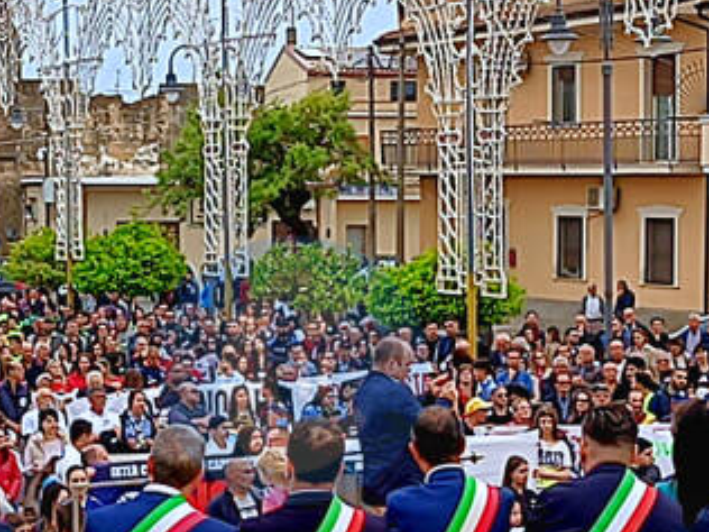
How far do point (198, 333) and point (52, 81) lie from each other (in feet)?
31.5

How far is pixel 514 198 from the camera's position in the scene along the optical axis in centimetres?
3631

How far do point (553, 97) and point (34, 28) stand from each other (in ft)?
32.5

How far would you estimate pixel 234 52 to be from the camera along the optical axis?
24.0 meters

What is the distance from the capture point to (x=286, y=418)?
13.6 m

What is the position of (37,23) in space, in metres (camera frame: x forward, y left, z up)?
(30.18, 4.83, 3.69)

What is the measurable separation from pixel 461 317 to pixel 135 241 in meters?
7.81

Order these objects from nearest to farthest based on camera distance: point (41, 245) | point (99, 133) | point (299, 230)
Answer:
1. point (41, 245)
2. point (299, 230)
3. point (99, 133)

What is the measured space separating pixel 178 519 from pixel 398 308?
1605cm

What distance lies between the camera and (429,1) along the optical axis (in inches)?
792

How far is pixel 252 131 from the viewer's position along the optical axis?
38835 mm

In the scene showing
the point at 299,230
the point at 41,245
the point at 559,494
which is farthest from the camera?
the point at 299,230

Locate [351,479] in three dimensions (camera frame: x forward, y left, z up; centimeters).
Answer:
(852, 2, -91)

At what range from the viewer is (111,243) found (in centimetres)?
2790

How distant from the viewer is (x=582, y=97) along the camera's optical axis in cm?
3480

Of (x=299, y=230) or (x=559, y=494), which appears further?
(x=299, y=230)

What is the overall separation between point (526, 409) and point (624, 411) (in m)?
7.96

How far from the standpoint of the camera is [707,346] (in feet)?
61.2

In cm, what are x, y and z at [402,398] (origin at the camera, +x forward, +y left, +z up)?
(841, -20, -56)

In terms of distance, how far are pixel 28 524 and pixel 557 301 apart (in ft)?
85.6

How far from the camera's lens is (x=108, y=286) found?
2747cm

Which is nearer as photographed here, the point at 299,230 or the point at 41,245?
the point at 41,245
